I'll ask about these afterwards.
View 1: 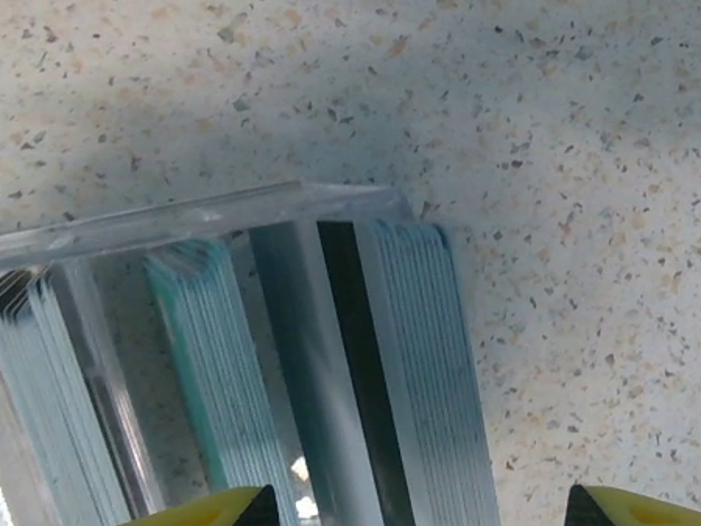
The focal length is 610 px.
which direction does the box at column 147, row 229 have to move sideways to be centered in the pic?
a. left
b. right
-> b
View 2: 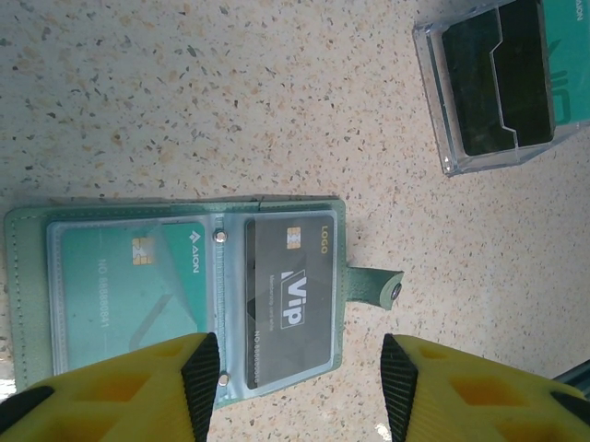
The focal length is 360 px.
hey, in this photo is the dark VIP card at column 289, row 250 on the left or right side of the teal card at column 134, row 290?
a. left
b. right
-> b
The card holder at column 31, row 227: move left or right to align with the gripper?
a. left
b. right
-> b
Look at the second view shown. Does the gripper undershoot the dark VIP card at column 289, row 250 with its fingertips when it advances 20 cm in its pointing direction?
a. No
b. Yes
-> a
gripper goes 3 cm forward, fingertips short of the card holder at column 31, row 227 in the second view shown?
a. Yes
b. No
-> a
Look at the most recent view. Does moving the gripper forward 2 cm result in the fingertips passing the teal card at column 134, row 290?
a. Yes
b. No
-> b
